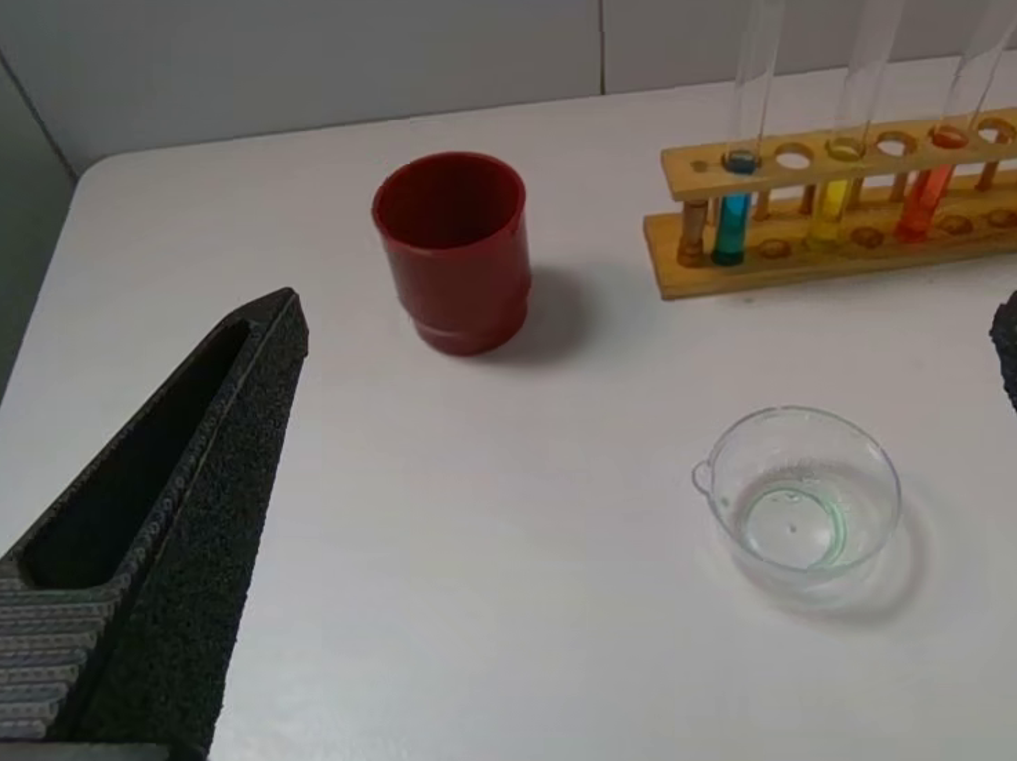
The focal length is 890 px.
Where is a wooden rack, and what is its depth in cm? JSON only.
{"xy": [988, 225], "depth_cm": 54.5}
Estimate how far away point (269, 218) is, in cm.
59.1
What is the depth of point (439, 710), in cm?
38.7
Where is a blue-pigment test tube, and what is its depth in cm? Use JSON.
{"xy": [743, 156], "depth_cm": 47.8}
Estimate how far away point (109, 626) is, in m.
0.073
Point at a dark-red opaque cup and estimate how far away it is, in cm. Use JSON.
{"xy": [449, 204], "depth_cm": 51.5}
